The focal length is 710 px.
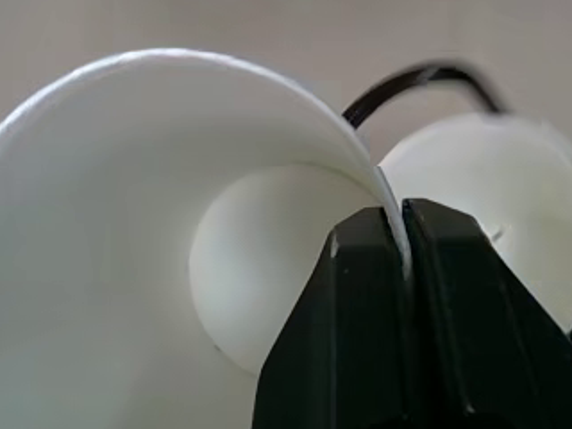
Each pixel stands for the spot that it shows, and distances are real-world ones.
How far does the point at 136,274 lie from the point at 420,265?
78mm

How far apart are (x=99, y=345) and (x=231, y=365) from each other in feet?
0.12

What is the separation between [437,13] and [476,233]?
259 mm

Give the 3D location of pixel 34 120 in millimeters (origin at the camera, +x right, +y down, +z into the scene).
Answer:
(-33, -12, 93)

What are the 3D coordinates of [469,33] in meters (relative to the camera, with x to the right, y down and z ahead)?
(0.082, -0.081, 0.306)

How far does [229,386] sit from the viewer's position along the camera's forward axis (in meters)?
0.15

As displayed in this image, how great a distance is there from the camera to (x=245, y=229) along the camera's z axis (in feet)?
0.49

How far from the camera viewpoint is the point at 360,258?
0.256 ft

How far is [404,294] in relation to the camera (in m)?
0.08

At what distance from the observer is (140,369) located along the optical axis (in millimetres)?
138

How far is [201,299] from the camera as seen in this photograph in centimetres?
15.6

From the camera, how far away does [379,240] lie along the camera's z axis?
8.1 centimetres

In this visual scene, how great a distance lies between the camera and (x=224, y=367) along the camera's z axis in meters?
0.15

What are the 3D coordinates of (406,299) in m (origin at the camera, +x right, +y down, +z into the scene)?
(0.013, 0.009, 0.076)

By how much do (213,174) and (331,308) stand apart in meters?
0.07

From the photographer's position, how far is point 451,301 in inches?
2.78
